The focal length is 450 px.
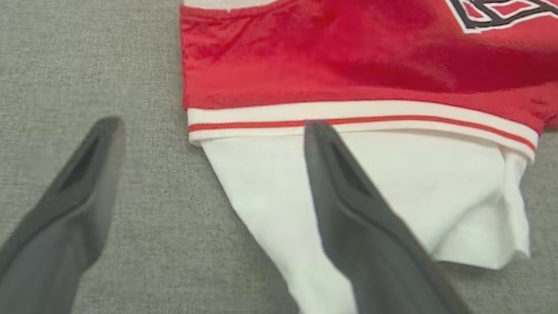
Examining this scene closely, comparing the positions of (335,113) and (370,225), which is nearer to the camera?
(370,225)

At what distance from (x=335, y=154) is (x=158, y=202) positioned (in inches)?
4.22

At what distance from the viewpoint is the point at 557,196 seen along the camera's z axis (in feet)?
0.75

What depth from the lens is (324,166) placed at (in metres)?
0.09

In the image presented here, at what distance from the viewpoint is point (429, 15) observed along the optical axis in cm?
21.3

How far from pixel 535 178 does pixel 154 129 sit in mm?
178

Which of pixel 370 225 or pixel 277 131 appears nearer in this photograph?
pixel 370 225

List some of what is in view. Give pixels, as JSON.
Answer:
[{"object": "white sleeve", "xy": [403, 199]}]

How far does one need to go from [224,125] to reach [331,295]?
0.282 ft

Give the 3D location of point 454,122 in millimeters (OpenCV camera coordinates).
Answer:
(77, -16, 215)

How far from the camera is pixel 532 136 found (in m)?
0.22

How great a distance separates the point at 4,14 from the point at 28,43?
0.113 ft

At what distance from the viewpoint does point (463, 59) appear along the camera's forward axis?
224mm

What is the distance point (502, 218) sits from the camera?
0.649 feet

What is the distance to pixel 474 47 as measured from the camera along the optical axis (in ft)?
0.72

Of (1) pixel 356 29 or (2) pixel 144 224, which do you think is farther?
(1) pixel 356 29

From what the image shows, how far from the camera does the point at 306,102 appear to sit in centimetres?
22.2

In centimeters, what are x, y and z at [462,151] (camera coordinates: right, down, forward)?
(7.8, -0.3, 21.1)
